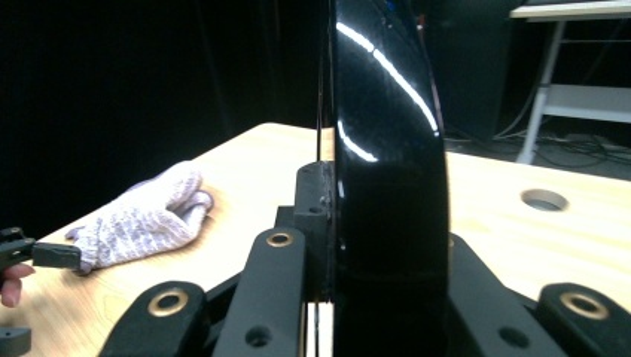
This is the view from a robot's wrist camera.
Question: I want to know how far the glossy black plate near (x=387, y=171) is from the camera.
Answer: ~53 millimeters.

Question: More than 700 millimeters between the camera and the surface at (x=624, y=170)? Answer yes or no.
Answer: Yes.

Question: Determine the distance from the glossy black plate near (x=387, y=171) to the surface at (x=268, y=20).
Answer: ~1417 millimeters.

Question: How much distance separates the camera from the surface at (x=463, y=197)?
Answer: ~415 millimeters.

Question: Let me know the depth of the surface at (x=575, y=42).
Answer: ~1363 millimeters.

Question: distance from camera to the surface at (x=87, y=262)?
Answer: ~359 millimeters.

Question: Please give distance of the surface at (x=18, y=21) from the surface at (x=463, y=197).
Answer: ~1129 millimeters.

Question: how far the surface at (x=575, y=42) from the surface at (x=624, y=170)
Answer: ~617 millimeters.

